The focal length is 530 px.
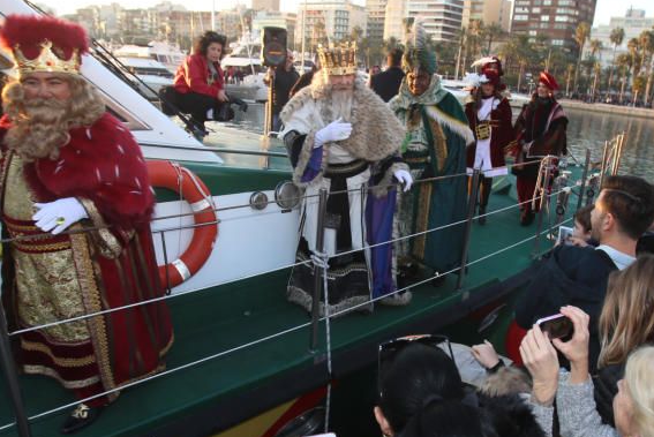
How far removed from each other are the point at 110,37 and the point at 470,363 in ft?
225

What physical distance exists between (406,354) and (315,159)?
183cm

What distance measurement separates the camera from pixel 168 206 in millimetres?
2897

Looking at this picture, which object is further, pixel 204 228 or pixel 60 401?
pixel 204 228

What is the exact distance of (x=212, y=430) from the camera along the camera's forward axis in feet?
7.66

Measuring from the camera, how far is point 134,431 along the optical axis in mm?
2203

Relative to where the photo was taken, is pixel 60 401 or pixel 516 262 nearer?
pixel 60 401

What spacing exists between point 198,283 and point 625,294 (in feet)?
7.27

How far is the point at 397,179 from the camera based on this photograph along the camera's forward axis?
3.34 meters

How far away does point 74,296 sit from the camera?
7.50ft

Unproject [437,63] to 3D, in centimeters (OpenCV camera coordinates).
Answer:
(86, -117, 401)

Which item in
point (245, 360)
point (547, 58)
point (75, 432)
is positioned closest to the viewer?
point (75, 432)

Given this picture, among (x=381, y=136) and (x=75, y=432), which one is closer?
(x=75, y=432)

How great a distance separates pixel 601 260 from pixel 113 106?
253 cm

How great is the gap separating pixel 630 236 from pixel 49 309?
259 centimetres

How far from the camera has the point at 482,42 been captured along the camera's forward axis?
3101 inches

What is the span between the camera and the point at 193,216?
2909mm

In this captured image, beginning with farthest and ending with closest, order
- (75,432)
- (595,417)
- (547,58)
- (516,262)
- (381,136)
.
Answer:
(547,58) → (516,262) → (381,136) → (75,432) → (595,417)

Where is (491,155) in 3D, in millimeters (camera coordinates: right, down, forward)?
(1706, -650, 5292)

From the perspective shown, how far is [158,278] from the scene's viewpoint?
2533mm

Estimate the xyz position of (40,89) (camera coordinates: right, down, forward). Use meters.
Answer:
(-1.11, -0.51, 2.29)

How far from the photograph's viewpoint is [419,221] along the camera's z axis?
3771 millimetres

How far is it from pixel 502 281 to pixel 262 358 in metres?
2.01
